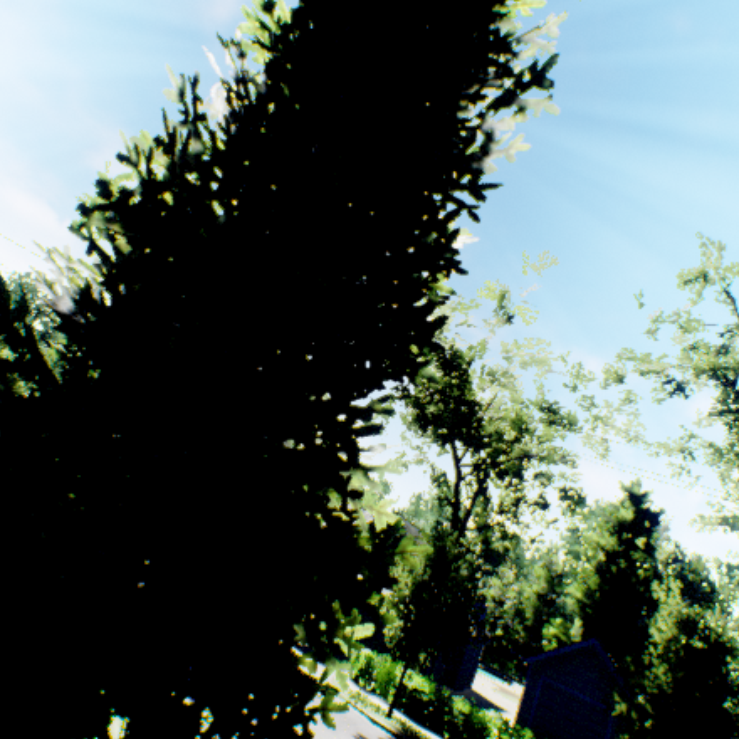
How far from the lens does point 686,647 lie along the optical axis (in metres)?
15.2

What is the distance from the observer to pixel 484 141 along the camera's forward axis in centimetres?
821

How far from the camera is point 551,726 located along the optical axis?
26.5 metres

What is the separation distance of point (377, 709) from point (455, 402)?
37.6 ft

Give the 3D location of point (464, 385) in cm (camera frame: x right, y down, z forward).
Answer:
(393, 64, 2206)

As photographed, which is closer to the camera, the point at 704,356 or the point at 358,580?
the point at 358,580

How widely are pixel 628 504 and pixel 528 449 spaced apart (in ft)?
148

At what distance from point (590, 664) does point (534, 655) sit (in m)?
2.63

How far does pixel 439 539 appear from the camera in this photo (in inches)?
792

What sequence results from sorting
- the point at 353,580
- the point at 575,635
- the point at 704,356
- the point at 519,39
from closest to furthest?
the point at 353,580, the point at 519,39, the point at 704,356, the point at 575,635

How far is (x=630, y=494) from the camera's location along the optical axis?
61.1 meters

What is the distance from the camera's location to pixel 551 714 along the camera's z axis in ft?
87.8

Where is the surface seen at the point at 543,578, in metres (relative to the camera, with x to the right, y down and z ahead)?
(22.17, 26.46, 69.03)

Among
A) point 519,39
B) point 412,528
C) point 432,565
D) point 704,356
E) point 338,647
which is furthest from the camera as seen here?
point 412,528

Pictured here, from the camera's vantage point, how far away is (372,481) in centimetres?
714

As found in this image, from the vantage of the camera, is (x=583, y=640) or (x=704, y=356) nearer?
(x=704, y=356)

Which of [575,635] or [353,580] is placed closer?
[353,580]

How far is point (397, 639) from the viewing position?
18.8 m

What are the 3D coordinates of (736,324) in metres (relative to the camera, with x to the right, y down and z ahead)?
(14.46, -1.77, 21.06)

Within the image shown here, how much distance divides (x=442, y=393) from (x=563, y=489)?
19.1 feet

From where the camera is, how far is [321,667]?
2142 cm

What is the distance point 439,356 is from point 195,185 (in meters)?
15.5

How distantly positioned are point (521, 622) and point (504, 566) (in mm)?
7230
